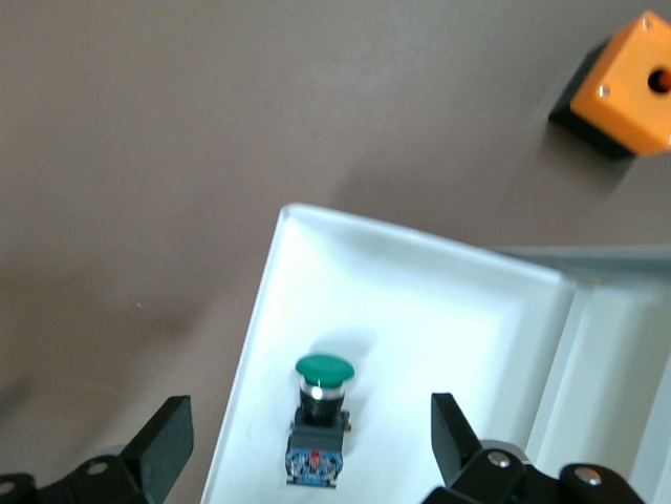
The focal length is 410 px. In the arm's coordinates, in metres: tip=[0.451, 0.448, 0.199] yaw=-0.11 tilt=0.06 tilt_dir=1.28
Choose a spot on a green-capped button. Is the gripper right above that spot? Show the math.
Green-capped button: at (322, 370)
Spot straight below the gripper: (319, 328)
Offset right in the image ≈ 0.002 m
Offset up in the image ≈ -0.019 m
Image right, in the arm's axes = (cos(yaw), sin(yaw)) = (cos(-0.11), sin(-0.11)) = (0.994, -0.110)
Image up, in the arm's axes = (-sin(yaw), cos(yaw)) = (0.110, 0.994)
Move = offset right × image right + offset up × image up = 0.002 × (0.994, -0.110) + (-0.019) × (0.110, 0.994) = (0.000, -0.019) m
New position = tip + move = (0.451, 0.448) + (0.000, -0.019) = (0.451, 0.429) m
Length of the move = √(0.000² + (-0.019)²) = 0.019 m
Lined up (within 0.02 m)? 0.019 < 0.02, so yes
